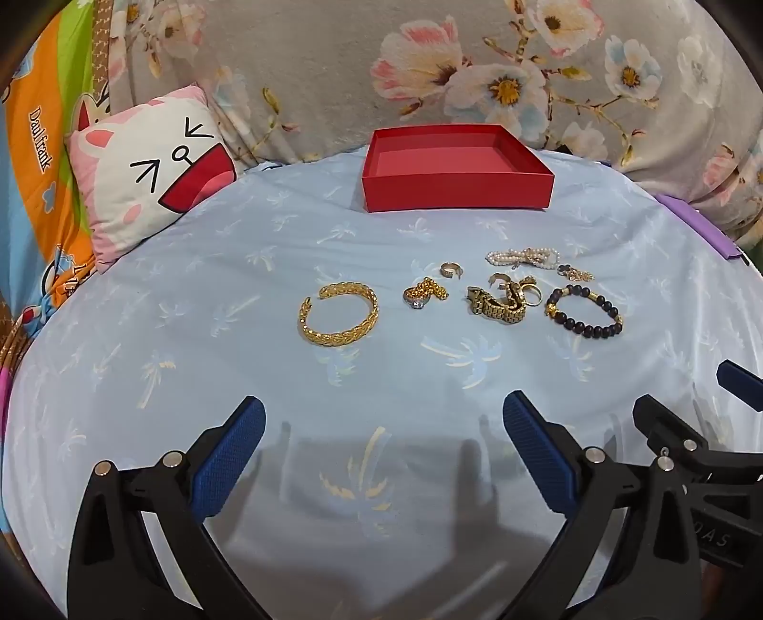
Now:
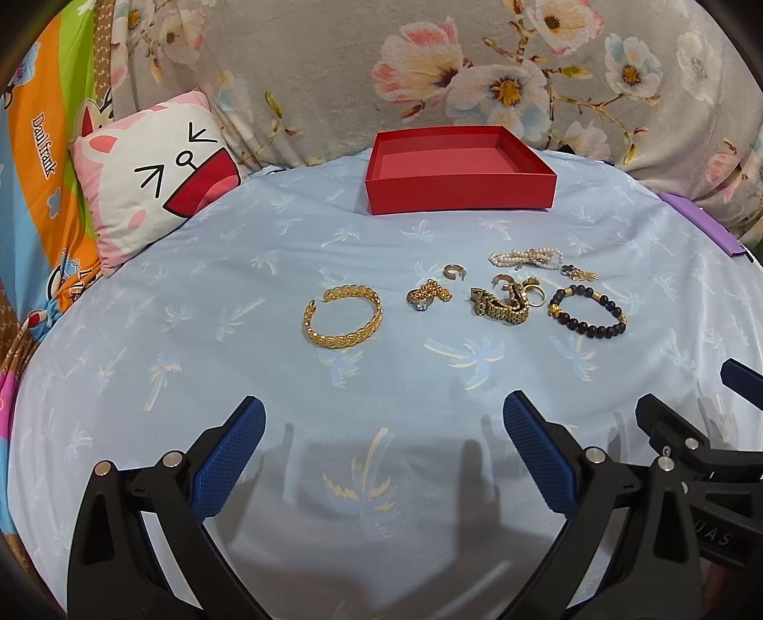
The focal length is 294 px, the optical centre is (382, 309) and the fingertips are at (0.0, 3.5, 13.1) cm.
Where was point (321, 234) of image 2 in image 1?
[317, 231]
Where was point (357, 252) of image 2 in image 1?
[354, 249]
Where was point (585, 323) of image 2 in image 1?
[582, 323]
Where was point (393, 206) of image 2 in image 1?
[390, 203]
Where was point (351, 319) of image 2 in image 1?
[347, 317]
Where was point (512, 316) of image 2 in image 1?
[509, 315]
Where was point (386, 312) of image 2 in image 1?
[382, 310]
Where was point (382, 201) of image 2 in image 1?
[379, 198]
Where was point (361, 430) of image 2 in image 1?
[358, 429]
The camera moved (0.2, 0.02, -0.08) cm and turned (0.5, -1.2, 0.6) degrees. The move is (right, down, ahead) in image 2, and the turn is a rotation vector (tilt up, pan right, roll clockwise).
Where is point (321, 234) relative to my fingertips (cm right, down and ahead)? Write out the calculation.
Same point in image 1: (317, 231)
Lens distortion: small
Without the rotation = (317, 231) rotated by (-0.5, 1.2, -0.6) degrees = (323, 235)
Parallax in x = 323 - 321 = 2 px, too small to triangulate
Depth ≈ 32.6 cm
Right of the camera ≈ -7.0 cm
Down from the camera ≈ -8.6 cm
From the fingertips = (right, down, depth) - fingertips = (-7.0, -8.6, 32.6) - (0.0, 3.5, 13.1) = (-7.0, -12.1, 19.5) cm
Between the fingers? no
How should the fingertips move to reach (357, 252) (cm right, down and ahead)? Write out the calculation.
Same point in image 1: (354, 249)
Lens distortion: small
Without the rotation = (354, 249) rotated by (-0.5, 1.2, -0.6) degrees = (360, 252)
Parallax in x = 360 - 357 = 3 px, too small to triangulate
Depth ≈ 28.7 cm
Right of the camera = (x - centre x) · depth / focal length = (357 - 382) · 28.7 / 294 = -2.4 cm
Down from the camera = (y - centre y) · depth / focal length = (252 - 309) · 28.7 / 294 = -5.6 cm
From the fingertips = (right, down, depth) - fingertips = (-2.4, -5.6, 28.7) - (0.0, 3.5, 13.1) = (-2.4, -9.1, 15.6) cm
Between the fingers? no
